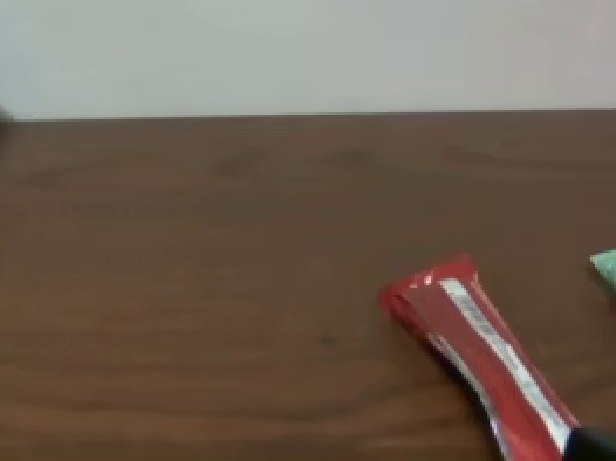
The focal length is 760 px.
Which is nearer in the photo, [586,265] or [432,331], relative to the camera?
[432,331]

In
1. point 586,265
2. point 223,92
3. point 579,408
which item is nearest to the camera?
point 579,408

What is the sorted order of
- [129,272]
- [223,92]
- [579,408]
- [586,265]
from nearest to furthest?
1. [579,408]
2. [129,272]
3. [586,265]
4. [223,92]

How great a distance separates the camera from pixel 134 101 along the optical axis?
1.963 ft

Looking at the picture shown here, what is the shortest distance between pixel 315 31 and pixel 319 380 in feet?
1.05

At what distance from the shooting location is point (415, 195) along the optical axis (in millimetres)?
520

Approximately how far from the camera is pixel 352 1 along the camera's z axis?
0.58 meters

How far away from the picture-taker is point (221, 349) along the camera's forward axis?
1.230 ft

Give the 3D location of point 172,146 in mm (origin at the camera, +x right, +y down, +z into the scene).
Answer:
(-104, -64, 570)

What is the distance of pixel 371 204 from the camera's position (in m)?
0.51

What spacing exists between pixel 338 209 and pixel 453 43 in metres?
0.19

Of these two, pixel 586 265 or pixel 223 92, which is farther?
pixel 223 92

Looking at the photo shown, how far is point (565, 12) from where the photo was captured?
0.61m

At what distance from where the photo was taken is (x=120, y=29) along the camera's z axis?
565mm

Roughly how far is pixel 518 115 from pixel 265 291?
0.32 meters

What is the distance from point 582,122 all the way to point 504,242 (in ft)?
0.67

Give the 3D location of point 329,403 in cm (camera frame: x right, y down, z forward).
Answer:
(0.8, 7.8, 34.9)

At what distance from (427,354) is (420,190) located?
0.17 metres

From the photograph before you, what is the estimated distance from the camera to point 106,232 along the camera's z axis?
0.46 m

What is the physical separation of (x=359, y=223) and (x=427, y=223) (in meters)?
0.04

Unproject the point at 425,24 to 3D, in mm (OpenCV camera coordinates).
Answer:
(85, -155, 601)

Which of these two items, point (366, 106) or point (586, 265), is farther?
point (366, 106)

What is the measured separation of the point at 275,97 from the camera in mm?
614
